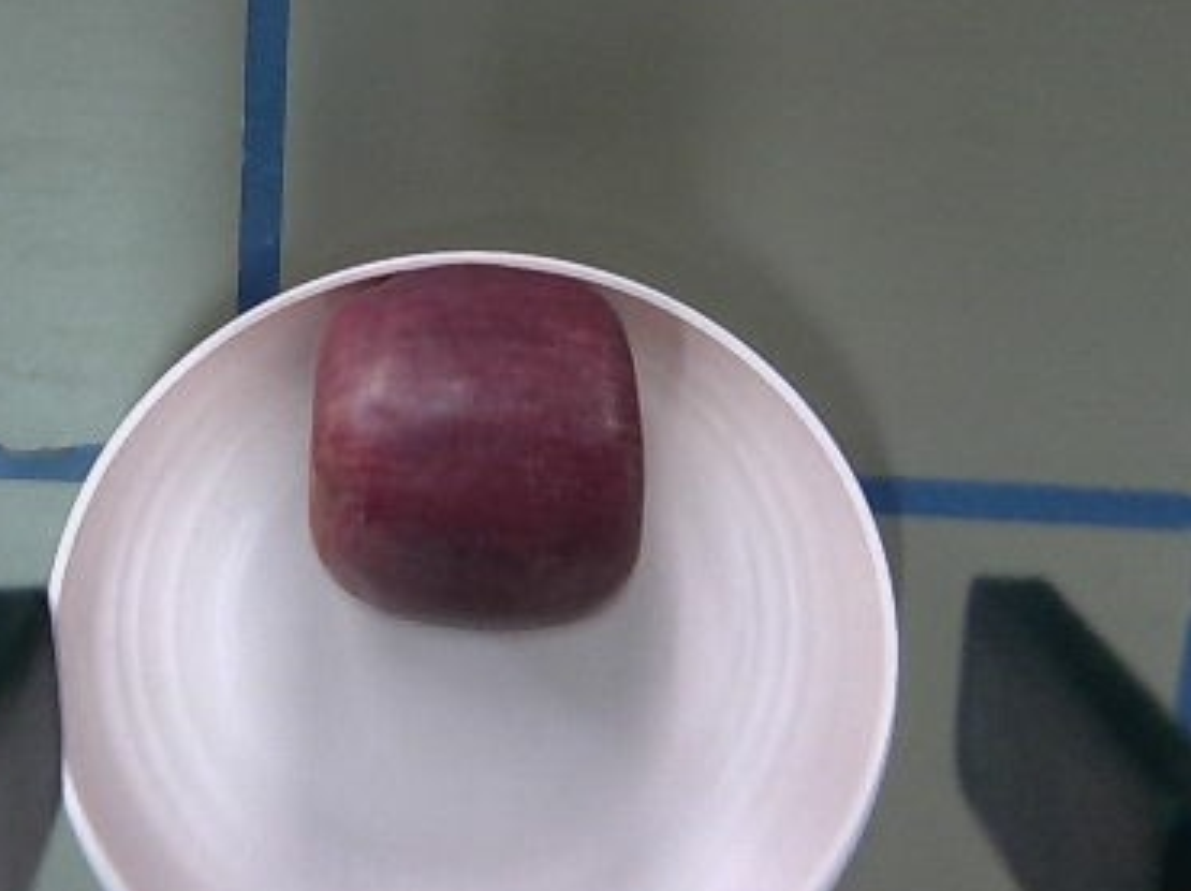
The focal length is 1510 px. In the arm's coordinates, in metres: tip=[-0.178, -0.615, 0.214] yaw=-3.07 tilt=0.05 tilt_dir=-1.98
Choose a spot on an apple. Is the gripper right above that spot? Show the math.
Apple: pixel (474, 384)
Spot straight below the gripper: (455, 353)
Gap right in the image: about 0.004 m
Gap up in the image: about -0.006 m
Image right, in the arm's axes = (cos(yaw), sin(yaw)) = (cos(-3.07), sin(-3.07)) = (-0.997, -0.072)
Image up, in the arm's axes = (-sin(yaw), cos(yaw)) = (0.072, -0.997)
Move = gap right * image right + gap up * image up = 0.004 * (-0.997, -0.072) + (-0.006) * (0.072, -0.997) = (-0.004, 0.006) m
Goal = tip + move = (-0.178, -0.615) + (-0.004, 0.006) = (-0.182, -0.609) m
Length of the move = sqrt((-0.004)^2 + 0.006^2) = 0.007 m
Lined up (within 0.02 m)? 0.007 < 0.02, so yes
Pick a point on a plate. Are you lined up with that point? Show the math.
Plate: pixel (375, 825)
Spot straight below the gripper: (455, 353)
Gap right in the image: about -0.018 m
Gap up in the image: about -0.137 m
Image right, in the arm's axes = (cos(yaw), sin(yaw)) = (cos(-3.07), sin(-3.07)) = (-0.997, -0.072)
Image up, in the arm's axes = (-sin(yaw), cos(yaw)) = (0.072, -0.997)
Move = gap right * image right + gap up * image up = -0.018 * (-0.997, -0.072) + (-0.137) * (0.072, -0.997) = (0.008, 0.138) m
Goal = tip + move = (-0.178, -0.615) + (0.008, 0.138) = (-0.170, -0.477) m
Length of the move = sqrt(0.008^2 + 0.138^2) = 0.138 m
Lined up (within 0.02 m)? 0.138 >= 0.02, so no
